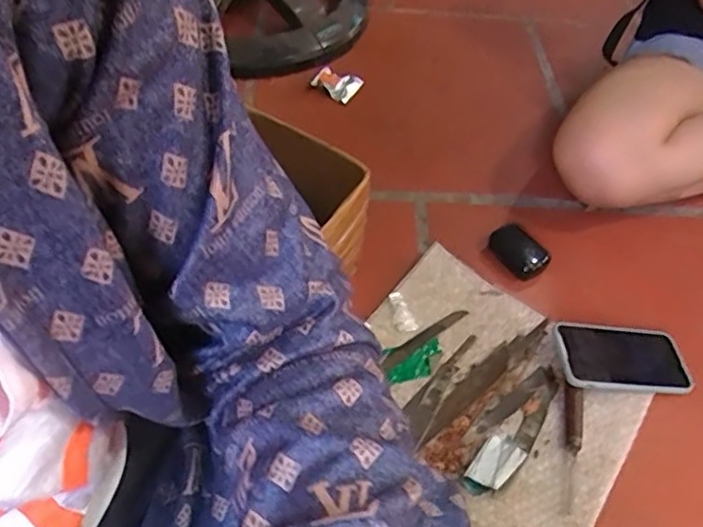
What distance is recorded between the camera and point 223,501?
336 mm

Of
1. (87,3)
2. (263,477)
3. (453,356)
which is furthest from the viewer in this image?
(453,356)

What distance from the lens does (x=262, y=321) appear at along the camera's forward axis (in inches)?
10.25

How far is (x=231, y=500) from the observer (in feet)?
1.098

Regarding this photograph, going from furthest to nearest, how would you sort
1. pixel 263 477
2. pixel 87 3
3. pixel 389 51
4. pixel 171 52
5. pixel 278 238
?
pixel 389 51 → pixel 278 238 → pixel 263 477 → pixel 171 52 → pixel 87 3

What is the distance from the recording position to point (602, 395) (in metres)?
0.679

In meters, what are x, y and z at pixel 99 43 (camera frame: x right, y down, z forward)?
(-0.076, -0.066, 0.189)

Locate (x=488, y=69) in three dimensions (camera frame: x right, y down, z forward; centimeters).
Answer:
(22.7, -32.1, 104.1)

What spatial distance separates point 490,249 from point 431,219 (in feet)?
0.291

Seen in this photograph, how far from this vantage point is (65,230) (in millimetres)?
190

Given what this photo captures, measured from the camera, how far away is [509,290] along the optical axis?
30.84 inches

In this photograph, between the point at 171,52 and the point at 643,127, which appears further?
the point at 643,127

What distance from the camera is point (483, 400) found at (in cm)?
67.9

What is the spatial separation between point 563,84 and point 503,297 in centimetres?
49.7

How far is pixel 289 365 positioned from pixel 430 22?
98.3cm

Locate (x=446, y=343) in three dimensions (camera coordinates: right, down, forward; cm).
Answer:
(10.8, 9.2, 72.0)

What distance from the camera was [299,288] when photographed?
0.884 ft

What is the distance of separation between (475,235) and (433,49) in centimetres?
40.1

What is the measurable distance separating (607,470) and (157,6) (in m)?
0.610

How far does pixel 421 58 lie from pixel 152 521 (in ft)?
2.936

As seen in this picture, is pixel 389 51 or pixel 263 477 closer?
pixel 263 477

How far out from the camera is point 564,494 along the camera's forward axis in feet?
2.023

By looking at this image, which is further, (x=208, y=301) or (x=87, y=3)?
(x=208, y=301)
